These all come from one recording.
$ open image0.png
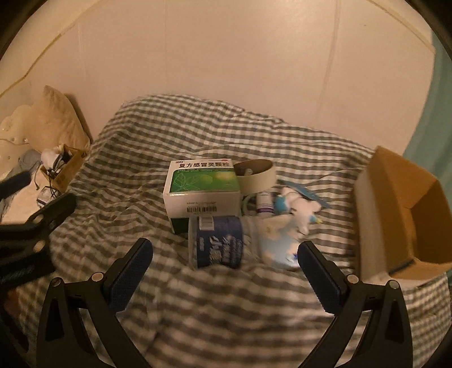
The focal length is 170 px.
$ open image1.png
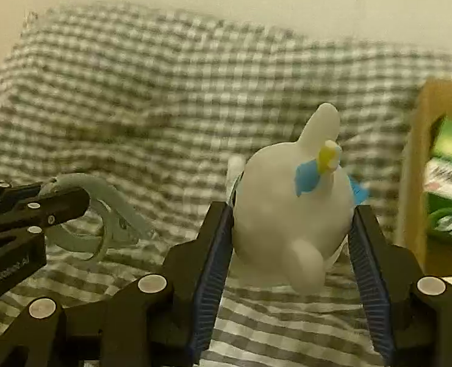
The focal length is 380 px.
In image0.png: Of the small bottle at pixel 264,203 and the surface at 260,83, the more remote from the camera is the surface at 260,83.
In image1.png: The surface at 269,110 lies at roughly 15.7 inches from the camera.
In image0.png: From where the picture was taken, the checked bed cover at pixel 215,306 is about 5.3 inches away.
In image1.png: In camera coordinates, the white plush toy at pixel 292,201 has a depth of 4.4 inches.
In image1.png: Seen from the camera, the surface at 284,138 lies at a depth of 15.4 inches.
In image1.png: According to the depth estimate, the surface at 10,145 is 17.5 inches from the camera.
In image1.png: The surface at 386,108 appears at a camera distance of 13.8 inches.
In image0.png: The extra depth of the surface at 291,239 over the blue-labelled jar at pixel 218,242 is 1.1 inches.
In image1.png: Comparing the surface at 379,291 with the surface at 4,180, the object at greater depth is the surface at 4,180.
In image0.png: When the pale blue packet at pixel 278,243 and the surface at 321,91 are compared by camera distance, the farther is the surface at 321,91.
